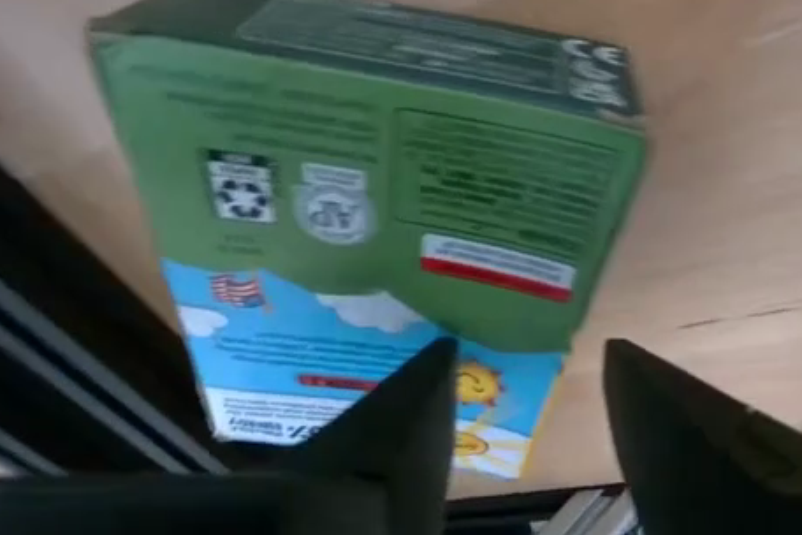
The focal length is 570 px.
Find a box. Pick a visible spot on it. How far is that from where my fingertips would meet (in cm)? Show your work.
Where the fingertips would meet: pixel (534, 368), depth ≈ 11.0 cm
Box: pixel (384, 150), depth ≈ 7.3 cm
Forward = object depth - fingertip depth = 7.3 - 11.0 = -3.7 cm
Right of the fingertips ≈ -2.2 cm
Down from the fingertips ≈ -3.4 cm
Total distance = sqrt(forward^2 + right^2 + down^2) = sqrt((-3.7)^2 + (-2.2)^2 + (-3.4)^2) = 5.5 cm
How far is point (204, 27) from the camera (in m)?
0.069
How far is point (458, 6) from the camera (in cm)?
8.6
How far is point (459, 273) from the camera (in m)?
0.087
